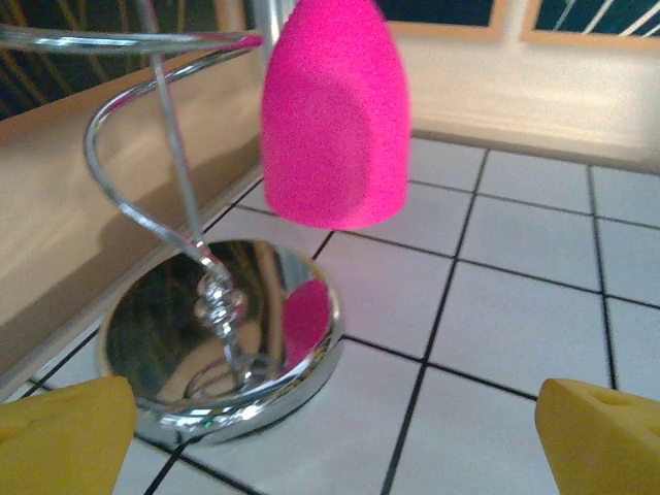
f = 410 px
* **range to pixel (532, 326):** 25.7 cm
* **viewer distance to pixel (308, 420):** 21.2 cm
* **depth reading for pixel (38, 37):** 12.0 cm
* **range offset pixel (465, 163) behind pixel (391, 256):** 11.4 cm
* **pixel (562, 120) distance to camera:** 42.9 cm
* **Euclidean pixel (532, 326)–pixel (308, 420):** 15.2 cm
